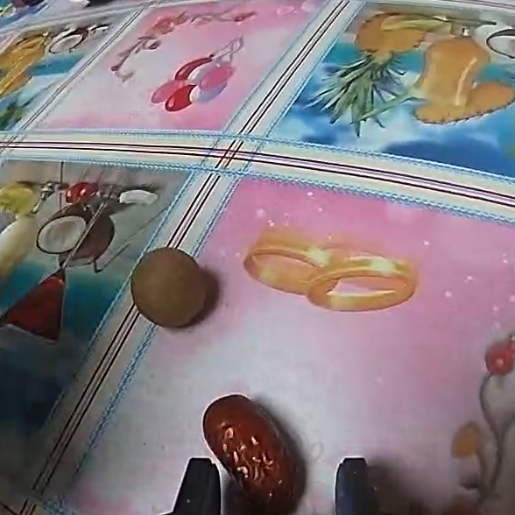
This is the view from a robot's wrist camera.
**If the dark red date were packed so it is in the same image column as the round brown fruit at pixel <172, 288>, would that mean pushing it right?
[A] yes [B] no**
B

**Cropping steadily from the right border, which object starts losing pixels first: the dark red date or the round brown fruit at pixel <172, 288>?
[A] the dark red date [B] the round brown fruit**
A

